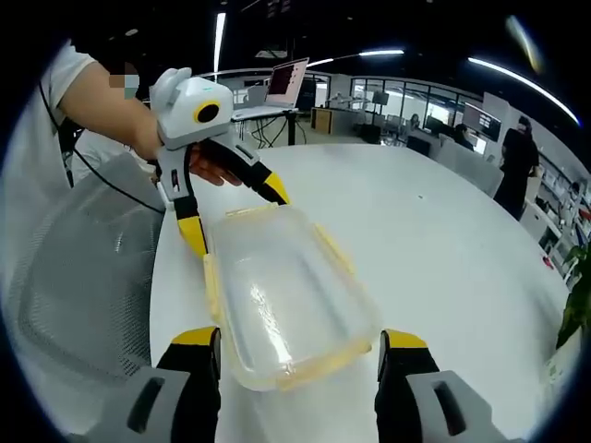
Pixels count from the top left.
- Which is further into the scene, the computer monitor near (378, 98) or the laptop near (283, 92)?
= computer monitor
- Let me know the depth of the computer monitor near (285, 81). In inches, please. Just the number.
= 26.1
